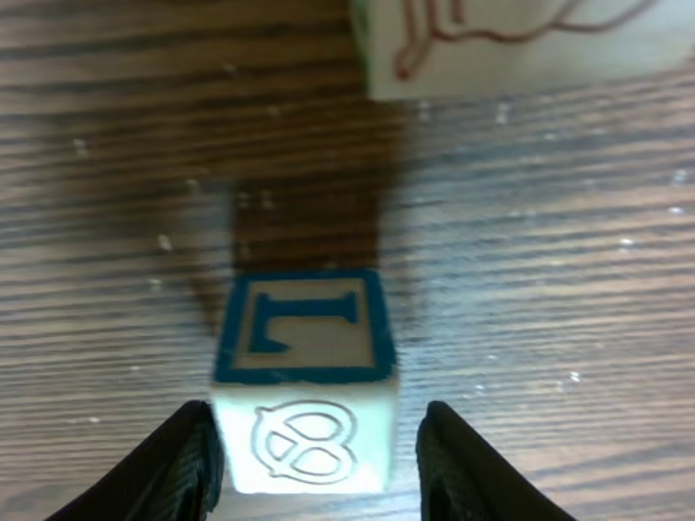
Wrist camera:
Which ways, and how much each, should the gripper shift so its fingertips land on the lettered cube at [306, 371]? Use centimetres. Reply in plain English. To get to the lettered cube at [306, 371]: 0 centimetres to the right, 2 centimetres up and 1 centimetre back.
